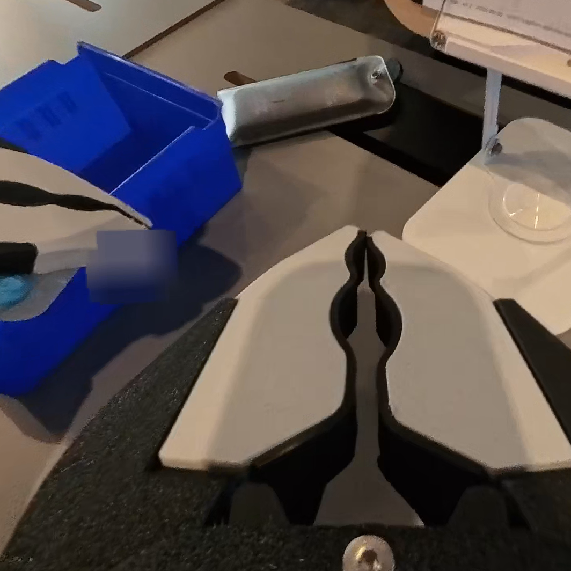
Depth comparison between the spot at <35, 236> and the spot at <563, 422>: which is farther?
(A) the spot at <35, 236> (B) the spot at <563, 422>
A

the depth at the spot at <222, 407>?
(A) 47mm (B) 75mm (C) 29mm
B

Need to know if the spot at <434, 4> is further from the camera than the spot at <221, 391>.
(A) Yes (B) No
A

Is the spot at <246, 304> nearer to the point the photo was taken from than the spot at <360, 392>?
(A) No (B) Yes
B

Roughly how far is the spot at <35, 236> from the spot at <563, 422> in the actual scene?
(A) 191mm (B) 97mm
A

